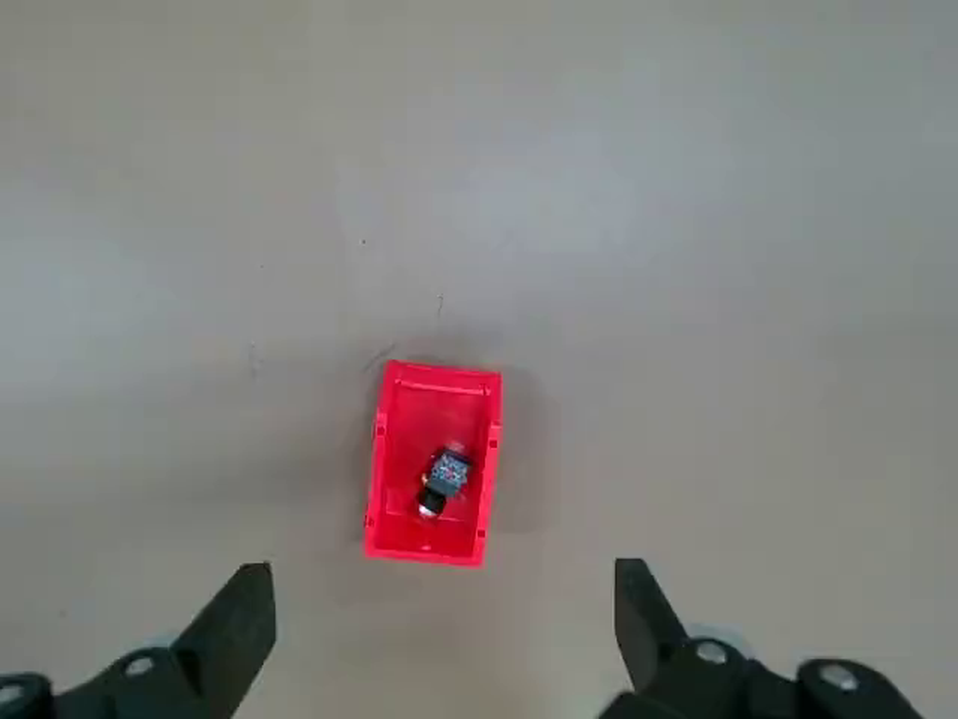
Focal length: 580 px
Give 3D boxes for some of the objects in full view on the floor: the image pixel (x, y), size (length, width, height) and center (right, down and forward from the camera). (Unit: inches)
1. red plastic tray: [421, 409], [6.7, 4.3, 3.7], [-1.7, 3.7, 22.0] in

